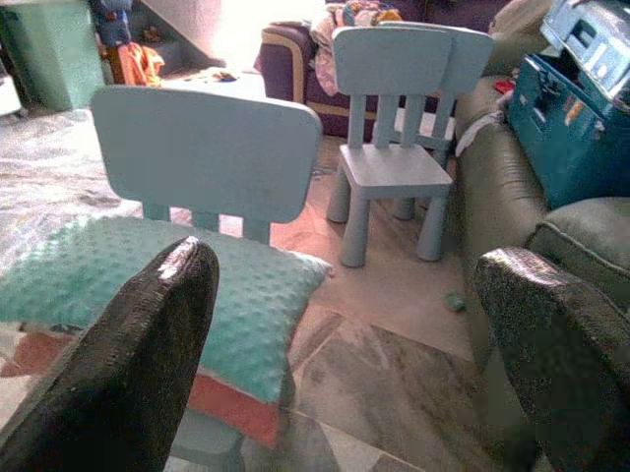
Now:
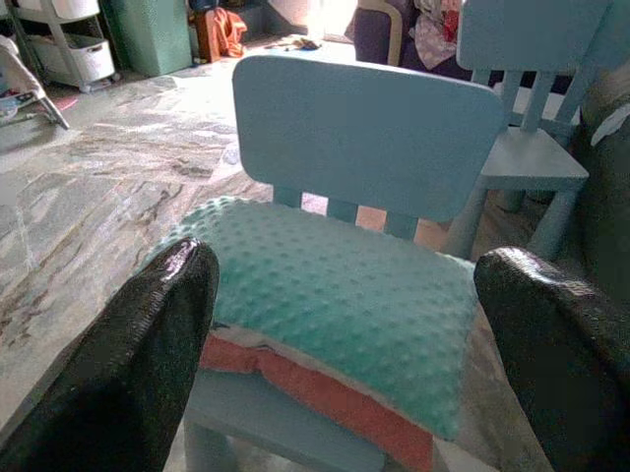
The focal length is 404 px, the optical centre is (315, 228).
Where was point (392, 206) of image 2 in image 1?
[244, 213]
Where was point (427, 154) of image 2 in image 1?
[265, 165]
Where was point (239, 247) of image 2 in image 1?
[92, 255]
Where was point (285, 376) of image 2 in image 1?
hidden
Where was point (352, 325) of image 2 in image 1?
hidden
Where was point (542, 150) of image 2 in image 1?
[417, 163]
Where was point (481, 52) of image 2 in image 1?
[355, 79]
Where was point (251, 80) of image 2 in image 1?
[107, 109]
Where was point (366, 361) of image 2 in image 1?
hidden
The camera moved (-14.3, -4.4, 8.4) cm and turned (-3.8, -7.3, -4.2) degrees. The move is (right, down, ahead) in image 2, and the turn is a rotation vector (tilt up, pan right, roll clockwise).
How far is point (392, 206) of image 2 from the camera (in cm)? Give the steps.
Same point in image 1: (244, 213)
Lens distortion: small
Corrected for the turn = (244, 213) rotated by (3.8, 7.3, 4.2) degrees = (298, 183)
Disparity in x = 298 - 392 = -94 px
Pixels from centre = 298 - 315 = -17 px
Depth = (focal length * move right - pixels from centre * move ahead) / disparity = (404 * (-14.3) - (-17) * 8.4) / (-94) = (-5777.2 - (-142.8)) / (-94) = -5634.4 / (-94) = 59.9 cm
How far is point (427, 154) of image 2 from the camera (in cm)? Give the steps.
Same point in image 1: (265, 165)
Lens distortion: small
Corrected for the turn = (265, 165) rotated by (3.8, 7.3, 4.2) degrees = (322, 136)
Disparity in x = 322 - 427 = -105 px
Pixels from centre = 322 - 315 = 7 px
Depth = (focal length * move right - pixels from centre * move ahead) / disparity = (404 * (-14.3) - 7 * 8.4) / (-105) = (-5777.2 - 58.8) / (-105) = -5836 / (-105) = 55.6 cm
